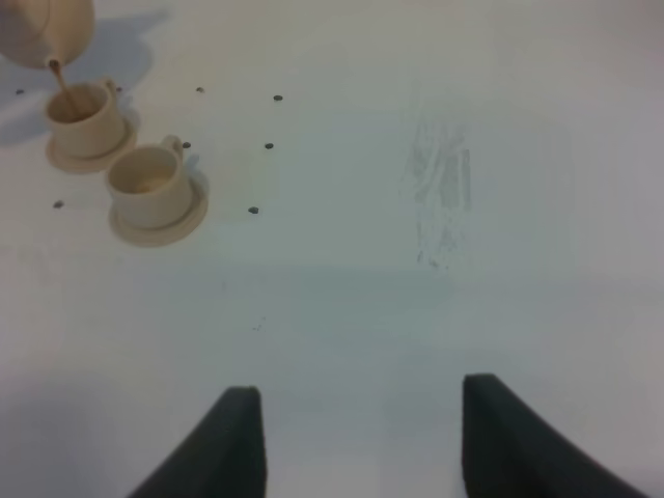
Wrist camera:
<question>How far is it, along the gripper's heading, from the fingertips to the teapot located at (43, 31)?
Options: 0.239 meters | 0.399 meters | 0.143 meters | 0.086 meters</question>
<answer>0.399 meters</answer>
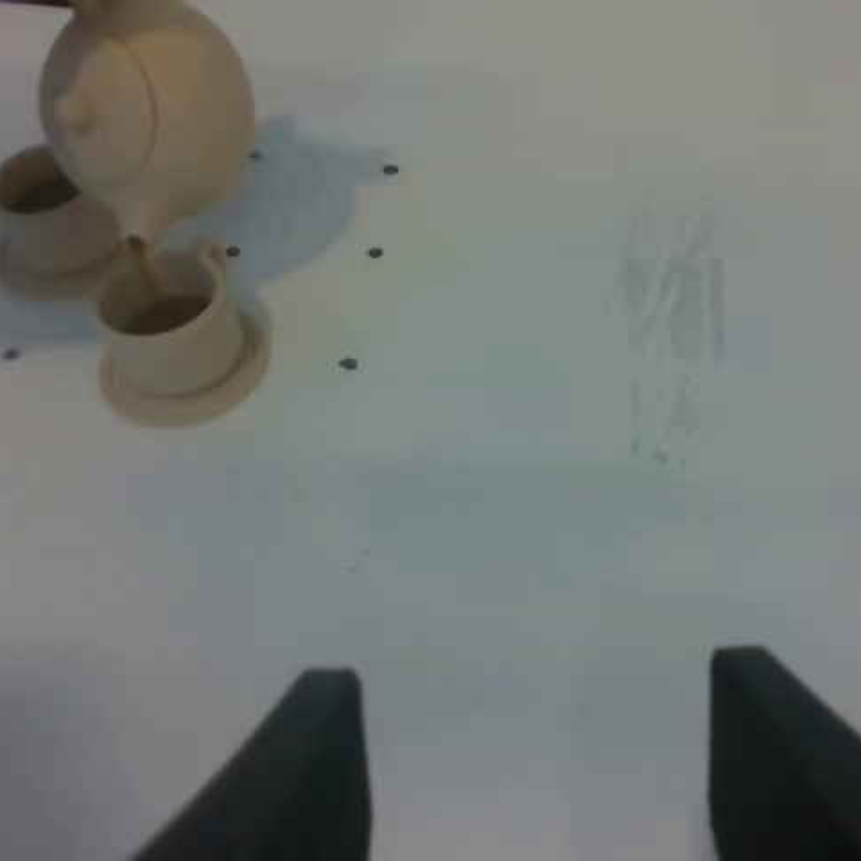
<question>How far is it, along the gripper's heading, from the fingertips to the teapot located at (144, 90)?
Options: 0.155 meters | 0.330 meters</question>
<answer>0.330 meters</answer>
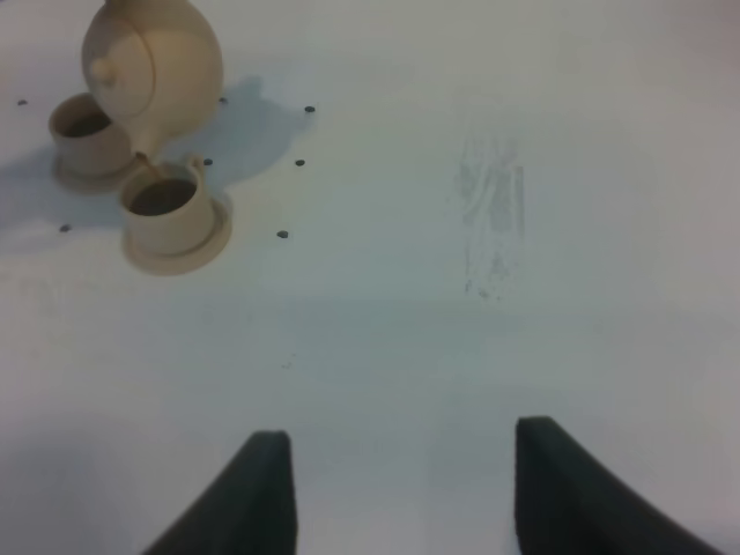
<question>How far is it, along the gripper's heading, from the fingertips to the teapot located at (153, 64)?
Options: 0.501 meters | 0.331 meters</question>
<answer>0.331 meters</answer>
